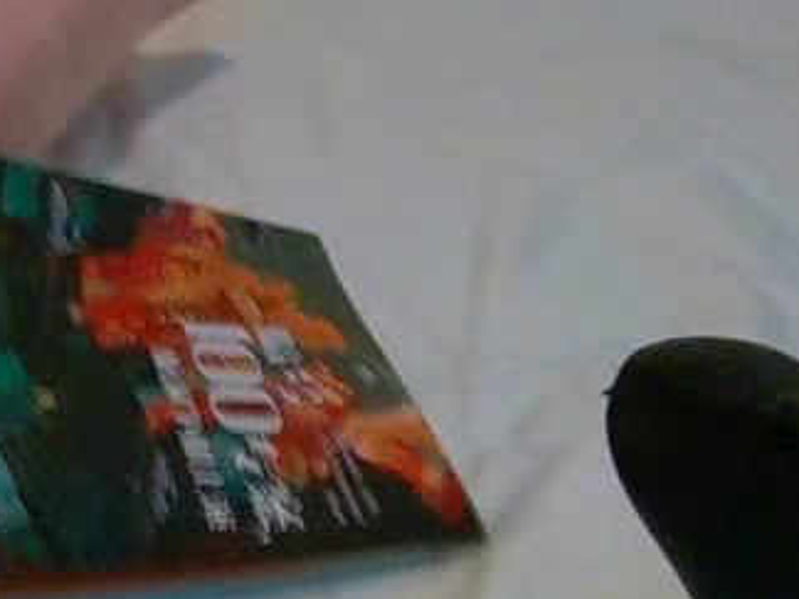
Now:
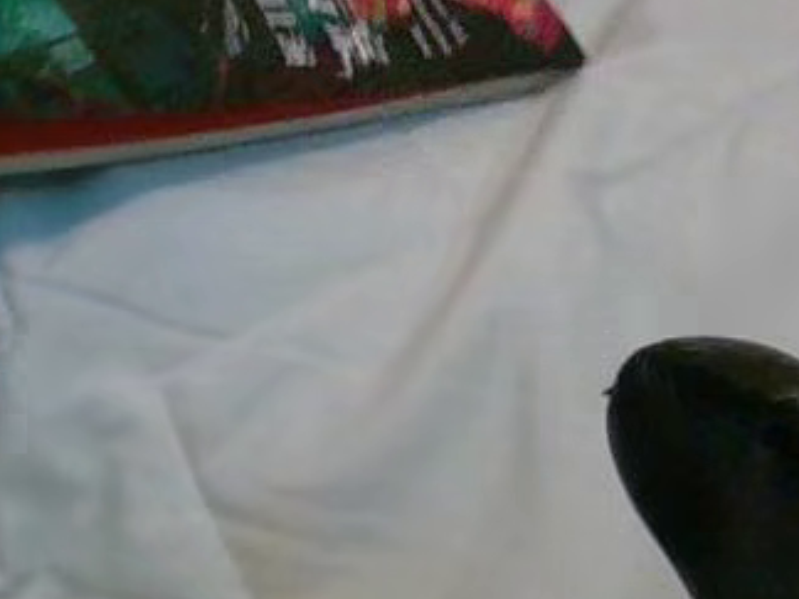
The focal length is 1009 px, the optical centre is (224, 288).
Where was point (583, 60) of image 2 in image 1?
[482, 539]
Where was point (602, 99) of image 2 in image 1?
[512, 584]
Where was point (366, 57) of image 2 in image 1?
[283, 523]
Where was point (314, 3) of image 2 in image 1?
[241, 462]
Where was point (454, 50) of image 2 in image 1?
[367, 518]
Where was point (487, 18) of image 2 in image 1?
[399, 485]
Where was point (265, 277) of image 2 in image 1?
out of view
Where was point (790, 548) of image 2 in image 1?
on the gripper
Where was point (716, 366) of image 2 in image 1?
on the gripper
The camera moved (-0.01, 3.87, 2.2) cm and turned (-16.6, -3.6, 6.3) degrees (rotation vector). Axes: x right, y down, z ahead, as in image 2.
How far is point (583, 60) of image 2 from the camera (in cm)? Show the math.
Match in image 1: (482, 539)
Lens distortion: small
Without the rotation = (482, 539) rotated by (16.6, 3.6, -6.3) degrees = (554, 211)
Parallax in y = 211 - 60 = 151 px
Pixels from centre = 211 - 288 = -77 px
Depth = (focal length × move down - pixels from centre × move ahead) / parallax = (1009 × 3.87 - (-77) × 2.2) / 151 = (3904.83 - (-169.4)) / 151 = 4074.23 / 151 = 27.0 cm
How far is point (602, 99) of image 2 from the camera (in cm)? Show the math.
Match in image 1: (512, 584)
Lens distortion: small
Without the rotation = (512, 584) rotated by (16.6, 3.6, -6.3) degrees = (585, 251)
Parallax in y = 251 - 99 = 152 px
Pixels from centre = 251 - 288 = -37 px
Depth = (focal length × move down - pixels from centre × move ahead) / parallax = (1009 × 3.87 - (-37) × 2.2) / 152 = (3904.83 - (-81.4)) / 152 = 3986.23 / 152 = 26.2 cm
